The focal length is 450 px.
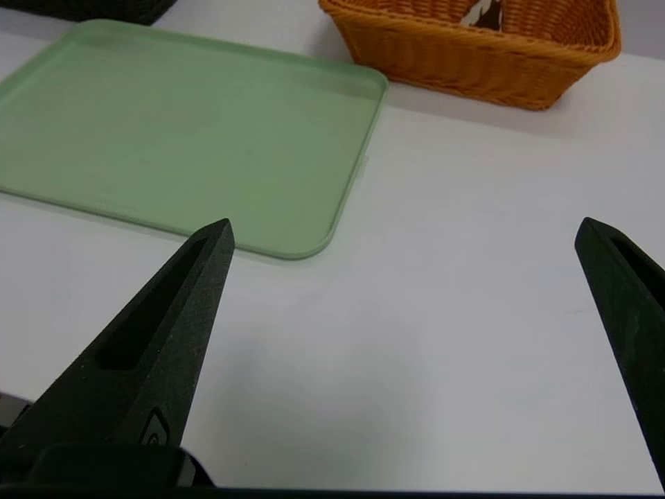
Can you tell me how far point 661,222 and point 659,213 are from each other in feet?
0.037

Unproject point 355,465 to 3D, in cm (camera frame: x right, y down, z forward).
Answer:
(1.4, 12.9, 26.7)

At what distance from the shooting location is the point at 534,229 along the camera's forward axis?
0.373 meters

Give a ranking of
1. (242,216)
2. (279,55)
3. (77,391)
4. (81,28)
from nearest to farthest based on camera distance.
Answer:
(77,391) < (242,216) < (279,55) < (81,28)

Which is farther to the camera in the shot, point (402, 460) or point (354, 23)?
point (354, 23)

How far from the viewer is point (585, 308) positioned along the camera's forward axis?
0.327m

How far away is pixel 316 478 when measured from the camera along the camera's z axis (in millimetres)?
264

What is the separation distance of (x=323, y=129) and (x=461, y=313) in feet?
0.757

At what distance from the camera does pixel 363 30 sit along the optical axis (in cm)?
44.6

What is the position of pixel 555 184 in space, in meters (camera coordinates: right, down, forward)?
(0.209, -0.061, 0.405)

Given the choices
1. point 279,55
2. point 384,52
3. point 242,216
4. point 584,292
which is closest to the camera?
point 584,292

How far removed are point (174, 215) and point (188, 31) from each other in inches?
11.82

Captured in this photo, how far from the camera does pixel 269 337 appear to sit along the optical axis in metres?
0.319

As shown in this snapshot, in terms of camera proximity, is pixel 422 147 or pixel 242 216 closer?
pixel 242 216

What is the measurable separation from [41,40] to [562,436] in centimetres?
66.1

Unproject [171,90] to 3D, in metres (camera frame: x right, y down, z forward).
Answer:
(-0.168, -0.168, 0.486)

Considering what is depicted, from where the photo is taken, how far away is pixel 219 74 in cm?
50.3

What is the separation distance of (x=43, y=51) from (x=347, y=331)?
1.544 feet

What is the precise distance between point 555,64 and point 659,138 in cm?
15.5

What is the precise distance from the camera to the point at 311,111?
46.5 centimetres

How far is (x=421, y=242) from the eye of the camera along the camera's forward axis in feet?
1.198

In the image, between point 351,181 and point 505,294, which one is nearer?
point 505,294

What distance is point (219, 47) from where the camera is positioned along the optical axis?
52.8 centimetres
